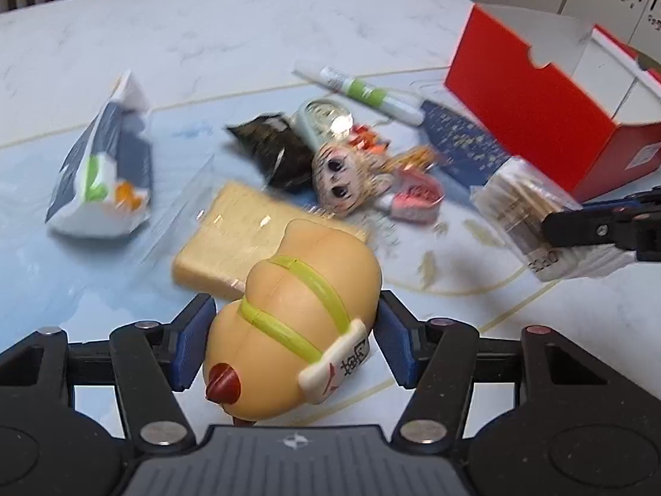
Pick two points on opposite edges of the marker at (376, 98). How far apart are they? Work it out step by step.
True span ≈ 14.1 cm
Edges: (296, 62), (423, 119)
Apparent span = √((423 - 296)² + (119 - 62)²) = 139 px
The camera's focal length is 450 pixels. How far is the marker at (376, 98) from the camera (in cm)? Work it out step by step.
Depth = focal length · true span / apparent span = 450 · 14.1 / 139 = 45.6 cm
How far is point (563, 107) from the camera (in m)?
0.339
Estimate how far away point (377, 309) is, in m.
0.137
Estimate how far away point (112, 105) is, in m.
0.270
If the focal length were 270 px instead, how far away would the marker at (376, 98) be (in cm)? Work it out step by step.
Depth = focal length · true span / apparent span = 270 · 14.1 / 139 = 27.4 cm
